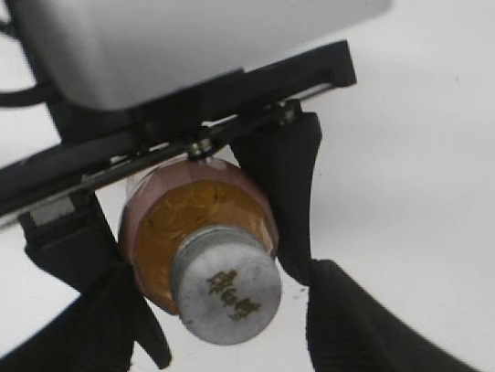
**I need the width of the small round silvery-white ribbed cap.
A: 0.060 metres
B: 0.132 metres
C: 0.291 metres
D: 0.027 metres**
D

